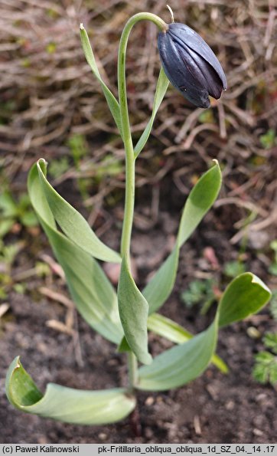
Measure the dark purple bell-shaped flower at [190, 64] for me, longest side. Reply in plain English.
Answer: I'd put the dark purple bell-shaped flower at [190, 64] at 32mm.
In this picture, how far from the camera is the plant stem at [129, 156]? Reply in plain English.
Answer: Maybe 361mm.
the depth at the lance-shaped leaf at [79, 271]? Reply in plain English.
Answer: I'd say 411mm.
